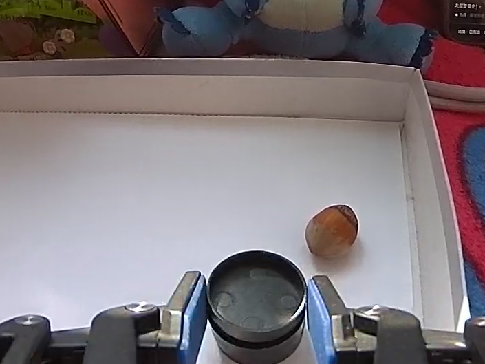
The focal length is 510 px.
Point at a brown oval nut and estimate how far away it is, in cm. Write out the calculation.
Location: (331, 231)
Opposite edges: (307, 245), (357, 219)
Span in pixels = √((357 - 307)² + (245 - 219)²) = 56 px
True span ≈ 2.2 cm
Distance from the camera = focal length × true span / span in pixels = 510 × 2.2 / 56 = 20.0 cm
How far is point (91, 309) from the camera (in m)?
0.189
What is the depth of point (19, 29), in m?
0.302
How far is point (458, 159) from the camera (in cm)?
23.5
